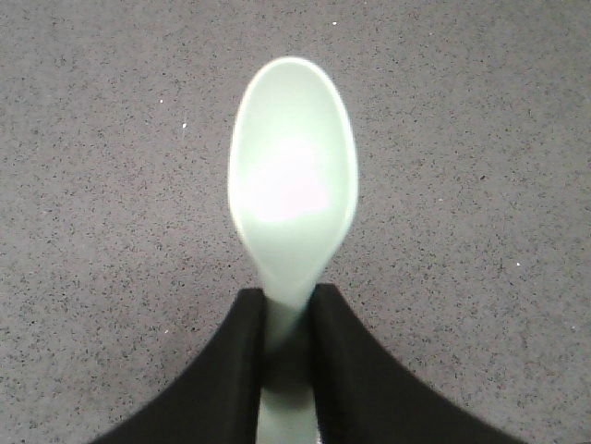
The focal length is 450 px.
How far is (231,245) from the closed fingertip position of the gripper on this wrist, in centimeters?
30.0

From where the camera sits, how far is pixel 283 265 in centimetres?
11.0

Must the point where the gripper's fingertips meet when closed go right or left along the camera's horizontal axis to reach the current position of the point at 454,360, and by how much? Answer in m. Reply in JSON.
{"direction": "right", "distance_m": 0.142}

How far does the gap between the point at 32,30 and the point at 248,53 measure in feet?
0.768

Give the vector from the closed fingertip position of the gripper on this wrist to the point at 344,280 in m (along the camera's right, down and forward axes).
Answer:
(0.053, 0.040, 0.291)

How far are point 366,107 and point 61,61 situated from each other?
1.067 feet

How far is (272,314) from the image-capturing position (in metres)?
0.112

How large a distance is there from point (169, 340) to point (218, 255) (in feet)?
0.267

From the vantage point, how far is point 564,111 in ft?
1.656

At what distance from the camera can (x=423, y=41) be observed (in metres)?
0.534

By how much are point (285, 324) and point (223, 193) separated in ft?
1.093

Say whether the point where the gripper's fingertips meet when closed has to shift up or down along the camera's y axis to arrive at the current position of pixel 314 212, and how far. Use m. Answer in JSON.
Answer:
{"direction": "up", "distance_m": 0.028}

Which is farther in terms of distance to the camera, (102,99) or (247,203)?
(102,99)

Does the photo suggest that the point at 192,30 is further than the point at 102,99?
Yes

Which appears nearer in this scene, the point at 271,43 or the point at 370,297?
the point at 370,297

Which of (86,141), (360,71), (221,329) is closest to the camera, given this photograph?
(221,329)

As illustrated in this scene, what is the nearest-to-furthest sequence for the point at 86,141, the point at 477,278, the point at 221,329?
the point at 221,329 → the point at 477,278 → the point at 86,141

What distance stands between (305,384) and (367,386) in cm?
4.3

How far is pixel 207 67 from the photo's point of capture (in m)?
0.497

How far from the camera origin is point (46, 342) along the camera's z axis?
1.220 feet

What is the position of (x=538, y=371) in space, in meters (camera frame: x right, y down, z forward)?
(0.213, 0.142, 0.390)

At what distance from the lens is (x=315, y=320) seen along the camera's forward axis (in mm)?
103

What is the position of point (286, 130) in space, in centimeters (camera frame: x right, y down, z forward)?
(0.0, -1.7, 11.0)

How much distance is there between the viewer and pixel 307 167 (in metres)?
0.110

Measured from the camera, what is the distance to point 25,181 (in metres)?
0.428

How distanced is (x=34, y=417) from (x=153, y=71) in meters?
0.336

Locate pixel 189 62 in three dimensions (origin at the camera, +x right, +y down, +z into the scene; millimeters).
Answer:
(-104, -151, 498)
